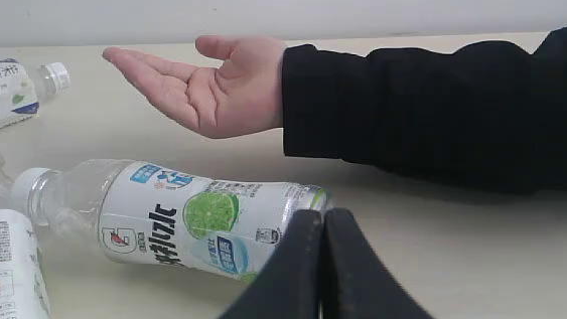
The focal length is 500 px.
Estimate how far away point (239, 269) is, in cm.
28.5
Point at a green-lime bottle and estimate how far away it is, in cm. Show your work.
Location: (175, 217)
Opposite edges: (160, 264), (173, 170)
Size in pixels = sqrt((173 - 160)**2 + (264 - 170)**2) = 95 px
Actual size ~ 5.9 cm
Distance = focal length * actual size / size in pixels = 500 * 5.9 / 95 = 31.1 cm
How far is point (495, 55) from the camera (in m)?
0.35
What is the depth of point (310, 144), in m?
0.35
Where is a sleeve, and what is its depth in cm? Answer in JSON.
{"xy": [452, 117], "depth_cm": 34.4}
